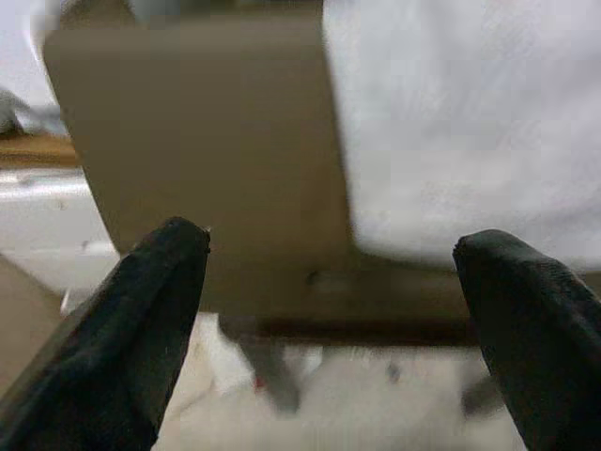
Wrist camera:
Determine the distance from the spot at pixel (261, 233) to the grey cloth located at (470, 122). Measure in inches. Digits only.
5.0

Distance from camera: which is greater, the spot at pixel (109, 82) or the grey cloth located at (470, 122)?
spot at pixel (109, 82)

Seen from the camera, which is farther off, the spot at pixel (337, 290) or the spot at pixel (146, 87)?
spot at pixel (337, 290)

